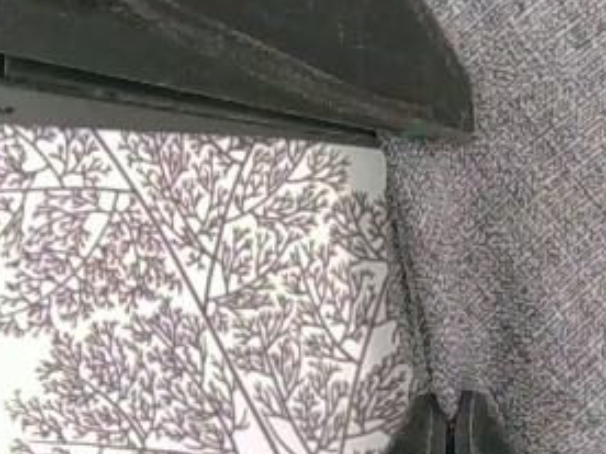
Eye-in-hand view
Prompt: Find the distance between the spot at pixel (457, 338) and the spot at pixel (128, 378). [meters] Just the number.
Response: 0.07

Prompt: What's the as-the-crow-flies distance from the spot at pixel (161, 257) to the spot at pixel (271, 288), in meters? Just the number.
Response: 0.02

Prompt: How far from the camera would you say the spot at pixel (128, 378) is, in meters? Just the number.
Response: 0.18

